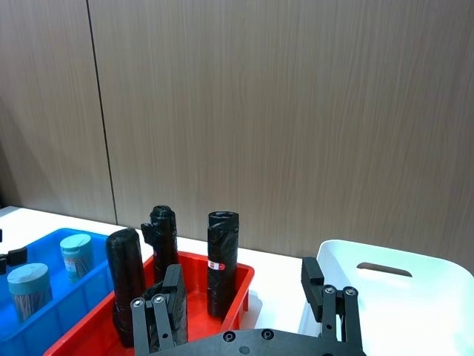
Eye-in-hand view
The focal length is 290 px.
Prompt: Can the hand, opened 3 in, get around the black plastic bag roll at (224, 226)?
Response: Yes.

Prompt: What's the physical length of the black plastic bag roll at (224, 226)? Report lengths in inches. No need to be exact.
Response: ~6 in.

